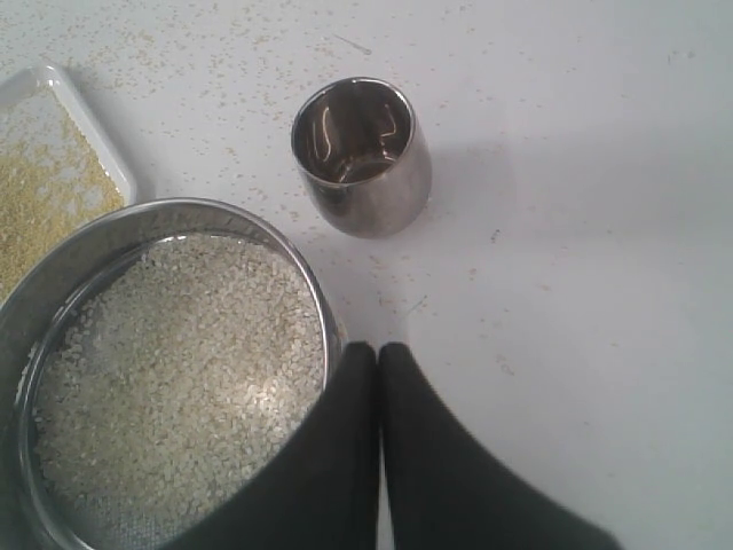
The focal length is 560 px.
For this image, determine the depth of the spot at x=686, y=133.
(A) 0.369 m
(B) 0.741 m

A

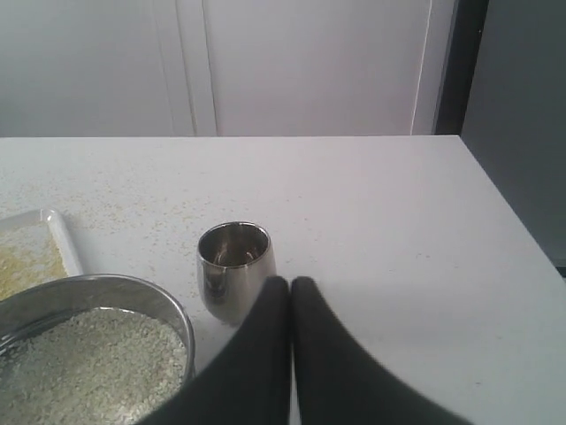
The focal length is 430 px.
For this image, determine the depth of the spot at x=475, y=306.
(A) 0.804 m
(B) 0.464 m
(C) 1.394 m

B

